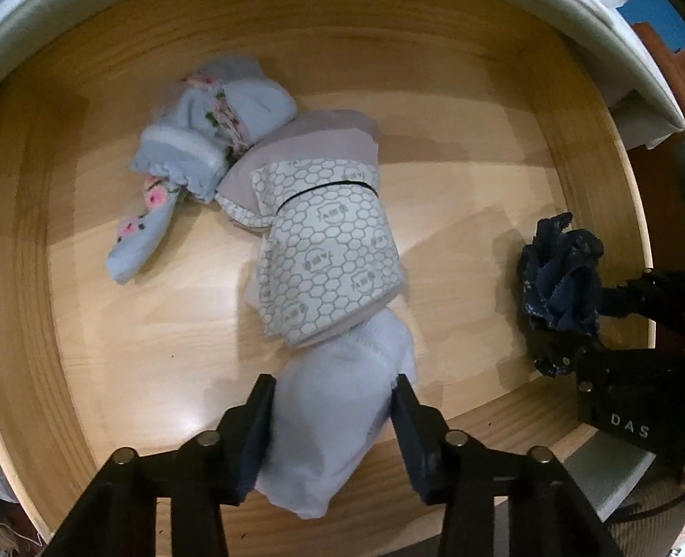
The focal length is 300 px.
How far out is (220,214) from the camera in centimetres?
12.9

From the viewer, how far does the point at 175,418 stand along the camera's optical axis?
0.390ft

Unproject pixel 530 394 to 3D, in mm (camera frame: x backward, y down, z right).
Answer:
(-152, 71, 121)

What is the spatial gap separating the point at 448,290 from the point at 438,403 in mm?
60

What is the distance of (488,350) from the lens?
15.1 centimetres

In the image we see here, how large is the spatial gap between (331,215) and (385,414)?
0.075 meters

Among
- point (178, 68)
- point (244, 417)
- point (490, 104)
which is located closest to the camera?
point (244, 417)

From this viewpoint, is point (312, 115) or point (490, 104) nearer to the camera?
point (312, 115)

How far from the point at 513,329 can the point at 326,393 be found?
0.405 ft

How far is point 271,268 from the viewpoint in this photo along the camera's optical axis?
104 millimetres

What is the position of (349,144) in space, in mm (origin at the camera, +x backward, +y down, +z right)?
(-106, -51, 3)

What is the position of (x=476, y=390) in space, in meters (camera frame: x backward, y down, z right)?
(-0.149, 0.062, 0.077)

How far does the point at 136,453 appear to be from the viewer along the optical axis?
5.8cm

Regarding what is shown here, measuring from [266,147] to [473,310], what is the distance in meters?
0.129

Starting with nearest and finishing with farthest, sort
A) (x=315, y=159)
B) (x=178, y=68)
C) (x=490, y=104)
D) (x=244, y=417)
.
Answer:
(x=244, y=417) → (x=315, y=159) → (x=178, y=68) → (x=490, y=104)

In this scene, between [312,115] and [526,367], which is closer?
[312,115]

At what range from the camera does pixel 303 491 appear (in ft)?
0.280

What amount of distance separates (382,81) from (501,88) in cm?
9.9

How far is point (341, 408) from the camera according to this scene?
3.68 inches

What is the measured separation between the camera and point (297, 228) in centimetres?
10.0

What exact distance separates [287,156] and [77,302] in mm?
132

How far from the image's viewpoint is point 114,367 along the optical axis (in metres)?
0.114
